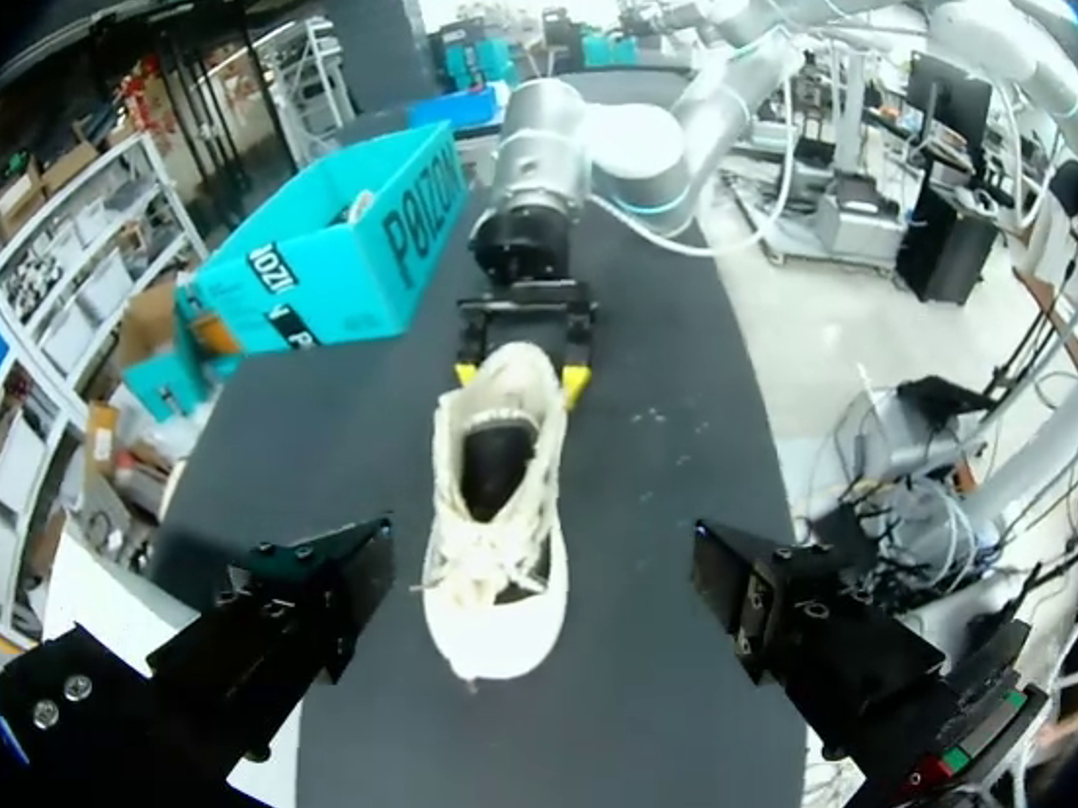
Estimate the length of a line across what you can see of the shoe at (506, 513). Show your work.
True size: about 7.4 cm
Opposite edges: (436, 513), (557, 513)
Size in the image = 557 - 436 = 121 px
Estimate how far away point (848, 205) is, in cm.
133.8
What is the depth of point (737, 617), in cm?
8.0
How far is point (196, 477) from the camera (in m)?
0.38
